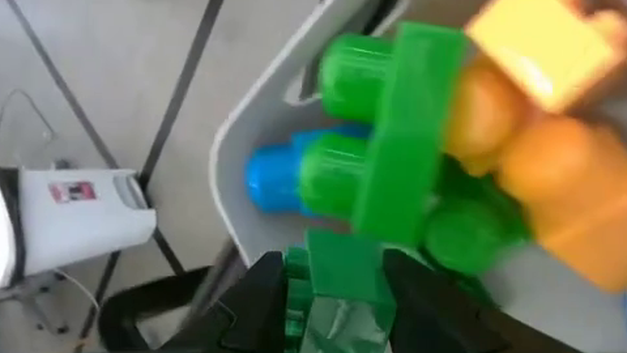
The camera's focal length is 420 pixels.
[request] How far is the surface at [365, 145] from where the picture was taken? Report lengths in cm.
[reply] 13.4 centimetres
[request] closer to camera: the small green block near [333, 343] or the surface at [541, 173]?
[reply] The small green block near [333, 343]
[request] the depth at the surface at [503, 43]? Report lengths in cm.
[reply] 11.0 centimetres
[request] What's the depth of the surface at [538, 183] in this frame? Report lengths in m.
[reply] 0.118 metres
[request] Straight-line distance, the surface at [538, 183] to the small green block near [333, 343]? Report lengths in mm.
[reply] 72 millimetres
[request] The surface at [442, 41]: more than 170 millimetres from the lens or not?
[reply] No
